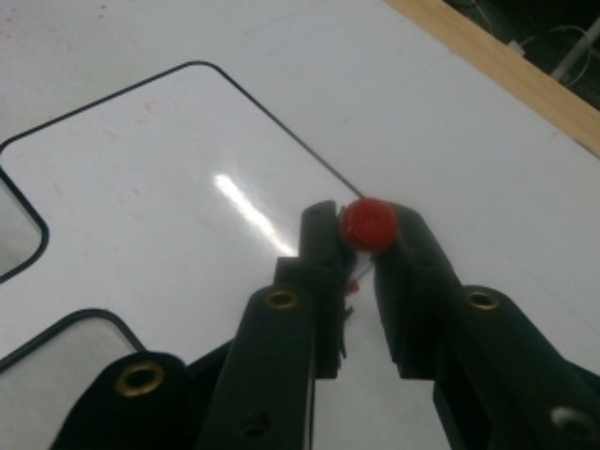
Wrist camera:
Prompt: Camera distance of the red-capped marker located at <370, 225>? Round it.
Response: It's roughly 3 in from the lens.

